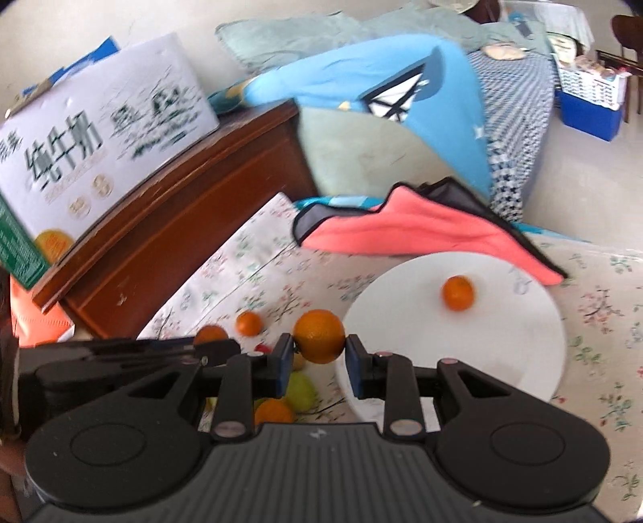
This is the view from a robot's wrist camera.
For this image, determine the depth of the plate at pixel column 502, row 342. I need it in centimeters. 21.2 cm
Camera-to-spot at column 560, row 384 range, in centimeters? 16.7 cm
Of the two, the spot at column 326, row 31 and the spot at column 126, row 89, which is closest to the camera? the spot at column 126, row 89
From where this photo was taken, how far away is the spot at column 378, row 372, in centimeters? 9.6 cm
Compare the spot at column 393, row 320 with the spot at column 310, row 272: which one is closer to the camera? the spot at column 393, row 320
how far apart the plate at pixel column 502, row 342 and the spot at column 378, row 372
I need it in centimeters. 18.1 cm
